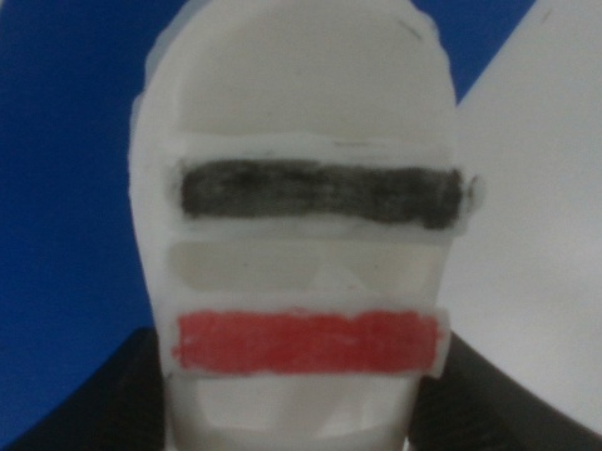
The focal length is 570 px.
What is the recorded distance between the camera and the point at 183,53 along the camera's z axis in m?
0.091

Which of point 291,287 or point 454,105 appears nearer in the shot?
point 291,287

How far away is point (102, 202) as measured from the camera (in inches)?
5.88

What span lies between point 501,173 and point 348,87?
83 mm

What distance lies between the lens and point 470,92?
149 millimetres

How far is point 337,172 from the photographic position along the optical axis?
0.282 feet

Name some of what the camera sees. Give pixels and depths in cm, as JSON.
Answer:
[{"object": "shoe", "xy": [301, 238], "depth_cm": 8.8}]

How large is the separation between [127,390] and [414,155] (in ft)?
0.193

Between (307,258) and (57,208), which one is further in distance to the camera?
(57,208)

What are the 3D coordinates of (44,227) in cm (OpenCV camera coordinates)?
(-6.9, 0.1, 15.1)

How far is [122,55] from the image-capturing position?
0.139m

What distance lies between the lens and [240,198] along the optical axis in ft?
0.282

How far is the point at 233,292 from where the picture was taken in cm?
8.9

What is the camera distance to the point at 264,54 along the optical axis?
0.088m

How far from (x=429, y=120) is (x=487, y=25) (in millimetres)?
27

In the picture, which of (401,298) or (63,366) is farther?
(63,366)

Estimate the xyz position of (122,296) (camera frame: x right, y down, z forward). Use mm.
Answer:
(-50, 20, 158)

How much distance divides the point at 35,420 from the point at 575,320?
16.4 cm
